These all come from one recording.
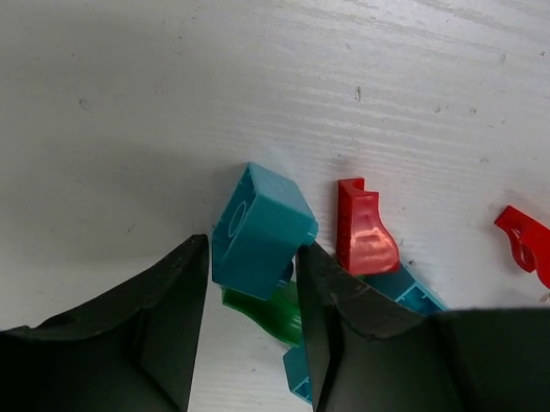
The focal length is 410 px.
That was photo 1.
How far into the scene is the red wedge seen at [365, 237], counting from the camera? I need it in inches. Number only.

5.6

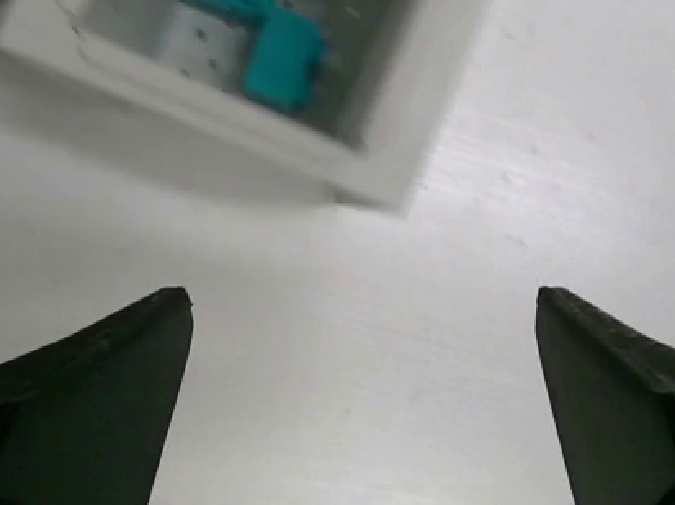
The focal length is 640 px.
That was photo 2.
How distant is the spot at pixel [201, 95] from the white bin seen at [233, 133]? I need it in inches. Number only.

0.5

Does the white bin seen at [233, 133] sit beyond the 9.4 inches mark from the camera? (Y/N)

N

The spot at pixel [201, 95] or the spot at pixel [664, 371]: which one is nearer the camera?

spot at pixel [664, 371]

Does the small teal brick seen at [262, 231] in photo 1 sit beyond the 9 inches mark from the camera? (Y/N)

N

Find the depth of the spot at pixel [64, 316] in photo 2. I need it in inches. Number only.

11.2

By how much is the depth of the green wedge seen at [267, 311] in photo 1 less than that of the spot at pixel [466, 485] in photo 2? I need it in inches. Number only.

6.4

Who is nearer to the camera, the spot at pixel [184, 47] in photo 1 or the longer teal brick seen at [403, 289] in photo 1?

spot at pixel [184, 47] in photo 1

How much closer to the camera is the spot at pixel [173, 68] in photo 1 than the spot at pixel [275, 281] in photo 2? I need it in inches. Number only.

6.6

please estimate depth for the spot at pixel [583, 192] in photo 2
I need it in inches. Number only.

12.2

